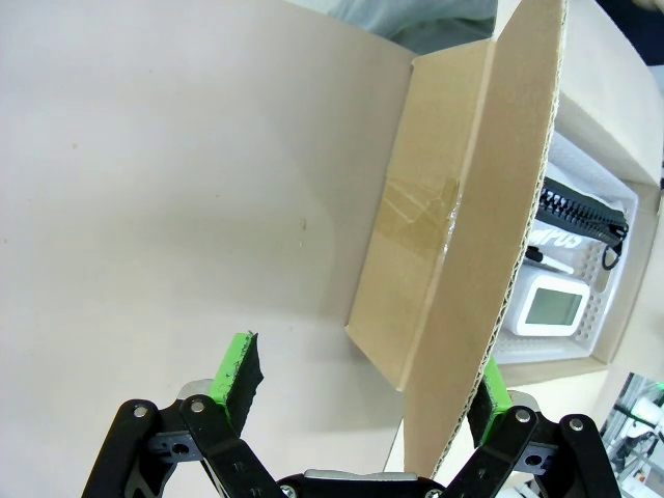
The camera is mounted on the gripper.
Estimate the camera's range to pixel <610, 256>. Use cm. Format: JSON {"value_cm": 38.7}
How much extra distance from the camera does pixel <636, 169> have compared with pixel <62, 395> (cm)? Format: JSON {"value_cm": 6.9}
What depth would a depth sensor at the camera report for pixel <560, 308> (cm)? Format: JSON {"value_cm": 37.7}
